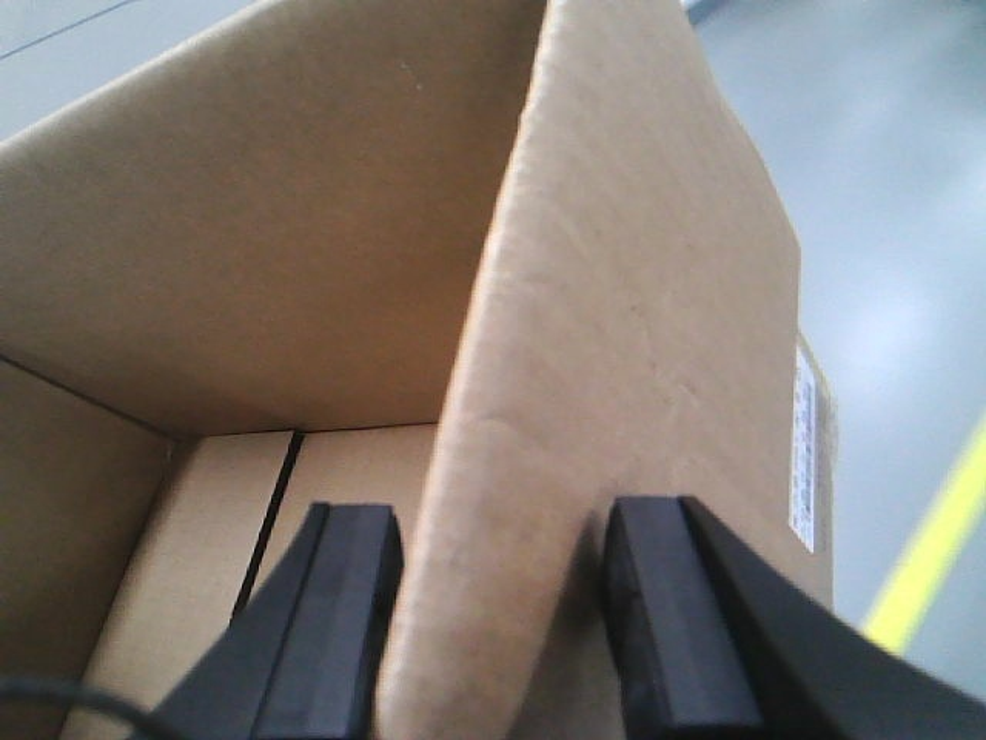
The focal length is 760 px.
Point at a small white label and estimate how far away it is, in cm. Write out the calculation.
Location: (806, 415)
Opposite edges: (801, 540), (805, 356)
Span in pixels = √((805 − 801)² + (540 − 356)²) = 184 px
Physical span ≈ 5.5 cm
Distance from the camera = focal length × physical span / span in pixels = 760 × 5.5 / 184 = 22.7 cm
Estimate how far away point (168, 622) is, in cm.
37.8
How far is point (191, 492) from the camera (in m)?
0.428
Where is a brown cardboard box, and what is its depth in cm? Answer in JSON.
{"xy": [412, 199], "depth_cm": 21.3}
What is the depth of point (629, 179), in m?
0.132
